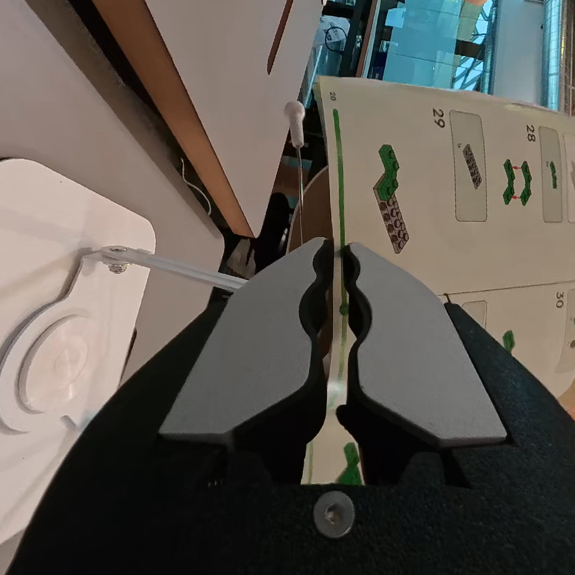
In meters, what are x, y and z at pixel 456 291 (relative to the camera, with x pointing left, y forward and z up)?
(-0.085, 0.164, -0.002)

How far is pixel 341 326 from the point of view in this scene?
0.143m

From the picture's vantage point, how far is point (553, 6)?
11.188 feet

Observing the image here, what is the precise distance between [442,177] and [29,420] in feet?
0.915

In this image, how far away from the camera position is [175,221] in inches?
14.85

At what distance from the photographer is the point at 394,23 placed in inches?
178.91

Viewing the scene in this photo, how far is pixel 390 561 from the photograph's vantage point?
0.045 metres

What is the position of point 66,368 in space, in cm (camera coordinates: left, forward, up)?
(14.2, 26.2, -5.2)

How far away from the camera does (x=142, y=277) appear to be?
0.338m

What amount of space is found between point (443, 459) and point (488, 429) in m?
0.010

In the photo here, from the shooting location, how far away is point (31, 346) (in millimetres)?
233

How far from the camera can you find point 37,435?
26.3 cm

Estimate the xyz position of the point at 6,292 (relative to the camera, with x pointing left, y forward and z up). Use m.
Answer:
(0.146, 0.214, -0.001)

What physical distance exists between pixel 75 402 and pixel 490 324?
289 millimetres

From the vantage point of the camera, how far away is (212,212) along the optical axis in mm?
479
